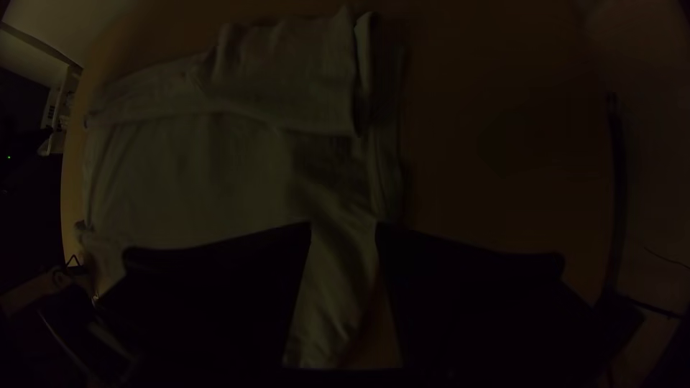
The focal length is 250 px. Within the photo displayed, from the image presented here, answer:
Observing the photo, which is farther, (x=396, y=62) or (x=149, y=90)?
(x=149, y=90)

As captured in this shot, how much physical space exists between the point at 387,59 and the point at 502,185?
0.168 meters

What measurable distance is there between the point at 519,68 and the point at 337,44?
0.205m

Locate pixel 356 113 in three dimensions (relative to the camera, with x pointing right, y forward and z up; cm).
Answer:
(1.2, 22.3, 4.6)

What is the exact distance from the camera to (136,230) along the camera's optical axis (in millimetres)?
258

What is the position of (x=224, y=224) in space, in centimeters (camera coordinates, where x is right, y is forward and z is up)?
(-12.6, 23.5, -6.4)

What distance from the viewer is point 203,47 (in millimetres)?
275

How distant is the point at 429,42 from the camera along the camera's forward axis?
0.230m

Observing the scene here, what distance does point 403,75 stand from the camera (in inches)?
9.01

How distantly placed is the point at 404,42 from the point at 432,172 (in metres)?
0.140

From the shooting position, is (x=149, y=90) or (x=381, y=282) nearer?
(x=381, y=282)

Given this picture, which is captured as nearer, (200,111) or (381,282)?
(381,282)

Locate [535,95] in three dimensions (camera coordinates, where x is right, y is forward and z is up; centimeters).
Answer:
(21.2, 20.4, 7.5)

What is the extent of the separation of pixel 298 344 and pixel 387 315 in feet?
0.323

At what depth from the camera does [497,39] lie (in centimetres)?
21.9

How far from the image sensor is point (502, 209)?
0.652 feet

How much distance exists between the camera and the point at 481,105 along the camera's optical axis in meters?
0.214

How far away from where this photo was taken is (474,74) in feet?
0.717

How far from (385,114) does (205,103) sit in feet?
0.675

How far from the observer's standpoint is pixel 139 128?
27.7cm

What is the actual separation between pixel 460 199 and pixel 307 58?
20.7 centimetres
